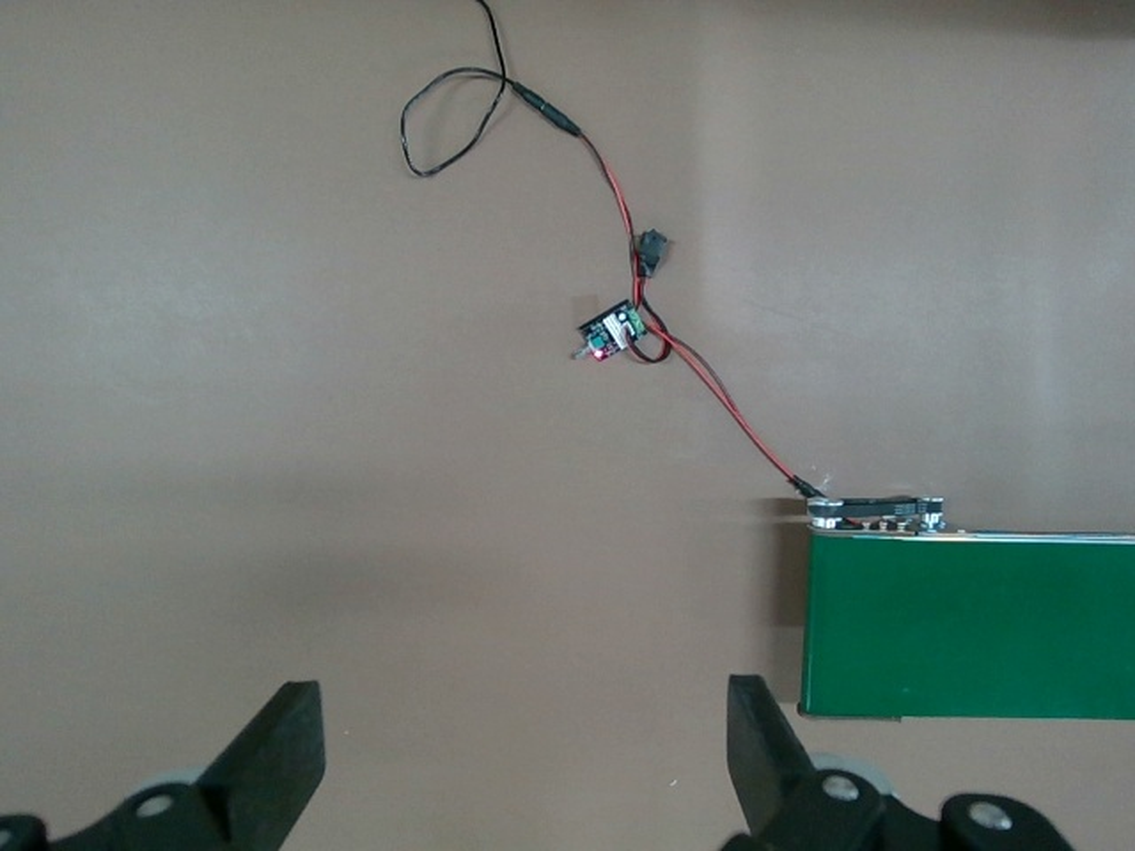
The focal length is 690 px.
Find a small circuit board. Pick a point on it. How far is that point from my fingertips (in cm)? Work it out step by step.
Where the fingertips would meet: at (530, 693), depth ≈ 16.4 cm
Small circuit board: at (609, 335), depth ≈ 59.2 cm
Ahead = object depth − fingertip depth = 59.2 − 16.4 = 42.8 cm
Right of the fingertips ≈ 4.1 cm
Down from the fingertips ≈ -14.6 cm
Total distance = √(ahead² + right² + down²) = √(42.8² + 4.1² + (-14.6)²) = 45.4 cm
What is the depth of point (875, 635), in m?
0.553
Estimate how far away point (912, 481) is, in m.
0.612
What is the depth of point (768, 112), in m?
0.586
